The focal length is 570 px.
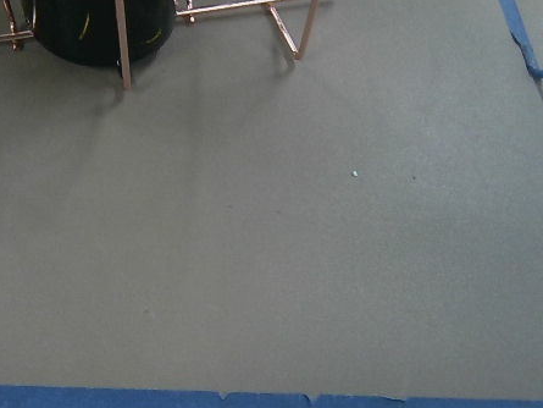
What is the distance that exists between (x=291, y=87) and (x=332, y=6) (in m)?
0.067

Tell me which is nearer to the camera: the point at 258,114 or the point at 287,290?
the point at 287,290

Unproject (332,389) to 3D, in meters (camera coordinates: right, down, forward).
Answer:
(0.023, 0.069, 0.212)

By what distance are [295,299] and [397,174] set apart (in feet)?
0.270

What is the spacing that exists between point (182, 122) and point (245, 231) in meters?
0.062

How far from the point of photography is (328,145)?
0.270 m

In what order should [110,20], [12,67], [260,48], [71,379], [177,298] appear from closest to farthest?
[71,379]
[177,298]
[110,20]
[12,67]
[260,48]

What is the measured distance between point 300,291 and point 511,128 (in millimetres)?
148

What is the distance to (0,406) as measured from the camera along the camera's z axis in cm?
18.7

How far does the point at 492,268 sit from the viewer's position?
252mm

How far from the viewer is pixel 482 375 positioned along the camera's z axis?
226 mm

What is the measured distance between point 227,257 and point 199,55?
112 mm

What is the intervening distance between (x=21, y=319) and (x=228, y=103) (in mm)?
135

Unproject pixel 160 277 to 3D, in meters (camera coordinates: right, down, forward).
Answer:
(-0.044, 0.029, 0.221)

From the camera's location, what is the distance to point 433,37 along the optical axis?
0.322m

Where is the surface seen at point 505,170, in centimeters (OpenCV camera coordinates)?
(11.2, -1.6, 28.2)

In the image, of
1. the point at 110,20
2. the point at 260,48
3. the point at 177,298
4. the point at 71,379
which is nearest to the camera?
the point at 71,379

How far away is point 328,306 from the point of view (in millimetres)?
229

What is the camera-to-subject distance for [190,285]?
0.222m

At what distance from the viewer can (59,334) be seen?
0.666 feet

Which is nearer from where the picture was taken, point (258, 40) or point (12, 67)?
point (12, 67)

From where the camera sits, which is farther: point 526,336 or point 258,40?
point 258,40

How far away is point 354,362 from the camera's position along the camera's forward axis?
0.219 m
